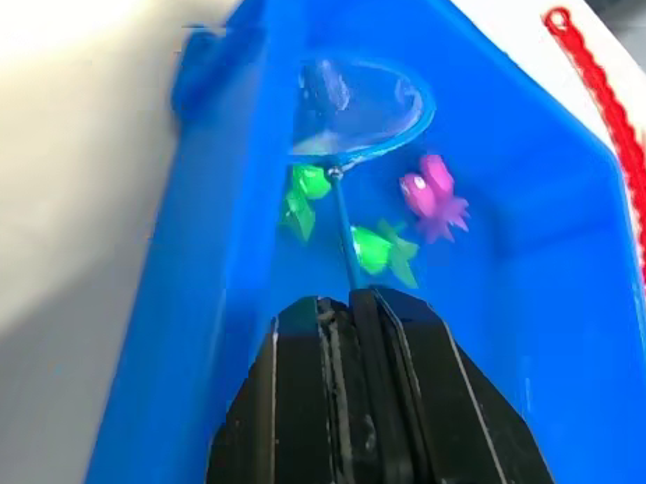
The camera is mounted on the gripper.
[INFO] the surface at [536, 154] distance to camera (cm): 26.6
[INFO] range to the surface at [508, 242] (cm): 28.8
[INFO] viewer distance to the surface at [263, 105] (cm): 12.7
[INFO] the surface at [343, 66] camera depth (cm): 20.1
